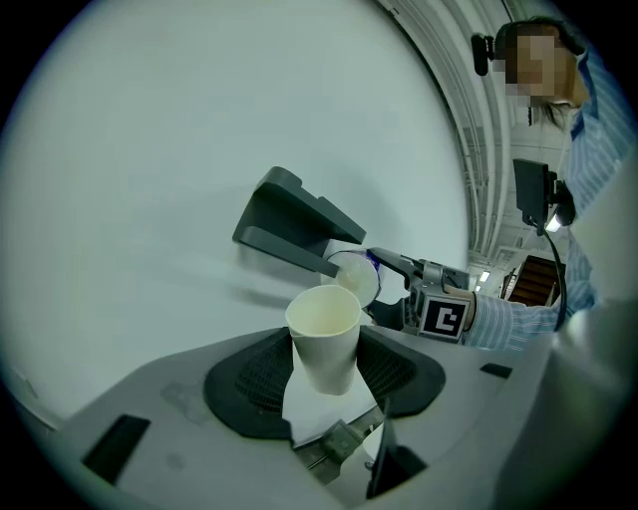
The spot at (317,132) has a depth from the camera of 0.242 metres.
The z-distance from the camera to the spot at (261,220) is 0.221 metres.
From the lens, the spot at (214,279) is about 0.199 metres away.
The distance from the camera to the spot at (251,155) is 0.193 metres.
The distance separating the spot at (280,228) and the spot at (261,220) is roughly 0.034 metres.
